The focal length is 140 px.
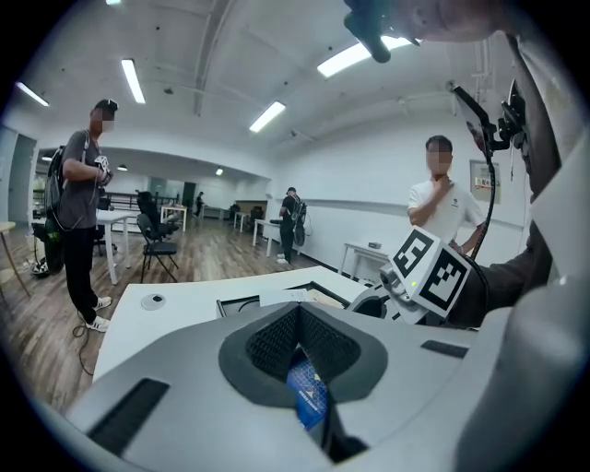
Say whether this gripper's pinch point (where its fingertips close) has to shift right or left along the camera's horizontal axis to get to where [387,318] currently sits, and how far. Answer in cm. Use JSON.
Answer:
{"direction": "right", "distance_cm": 10.1}

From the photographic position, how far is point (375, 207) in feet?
7.26

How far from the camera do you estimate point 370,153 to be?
2.16 metres

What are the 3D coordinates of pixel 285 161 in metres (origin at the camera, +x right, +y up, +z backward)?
(-0.390, 2.302, -4.131)

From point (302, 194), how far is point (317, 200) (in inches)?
21.50

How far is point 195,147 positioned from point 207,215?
3.08 m

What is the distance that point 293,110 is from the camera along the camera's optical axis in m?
2.41

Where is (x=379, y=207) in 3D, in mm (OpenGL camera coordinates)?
(1390, 450, -2163)

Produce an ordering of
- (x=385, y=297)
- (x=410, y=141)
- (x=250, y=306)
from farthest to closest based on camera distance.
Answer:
(x=410, y=141) > (x=250, y=306) > (x=385, y=297)

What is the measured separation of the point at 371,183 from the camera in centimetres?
218.8

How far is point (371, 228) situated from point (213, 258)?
9.453 feet

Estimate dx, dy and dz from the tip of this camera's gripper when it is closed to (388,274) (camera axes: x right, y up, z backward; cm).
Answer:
(10.9, 0.2, -4.9)

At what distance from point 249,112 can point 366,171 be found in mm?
3049

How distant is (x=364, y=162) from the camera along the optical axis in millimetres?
2262

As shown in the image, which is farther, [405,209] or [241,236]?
[241,236]

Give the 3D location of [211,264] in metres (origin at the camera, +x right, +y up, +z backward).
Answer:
(-1.419, -0.495, -2.069)

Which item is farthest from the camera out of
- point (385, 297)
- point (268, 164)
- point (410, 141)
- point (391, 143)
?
point (268, 164)

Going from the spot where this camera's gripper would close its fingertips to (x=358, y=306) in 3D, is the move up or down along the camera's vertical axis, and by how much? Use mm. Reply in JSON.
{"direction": "down", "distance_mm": 58}

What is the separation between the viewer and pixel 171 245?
4.661 ft

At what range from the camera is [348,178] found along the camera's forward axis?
254.1 cm

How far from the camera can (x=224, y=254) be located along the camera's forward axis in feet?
8.56

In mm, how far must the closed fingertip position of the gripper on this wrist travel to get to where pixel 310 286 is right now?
252

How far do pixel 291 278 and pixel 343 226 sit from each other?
2395 millimetres

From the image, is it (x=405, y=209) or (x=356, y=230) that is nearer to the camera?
(x=405, y=209)

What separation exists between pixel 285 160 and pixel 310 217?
216.3 centimetres

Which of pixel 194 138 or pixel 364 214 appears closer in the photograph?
pixel 364 214

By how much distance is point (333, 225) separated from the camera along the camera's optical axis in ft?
9.50
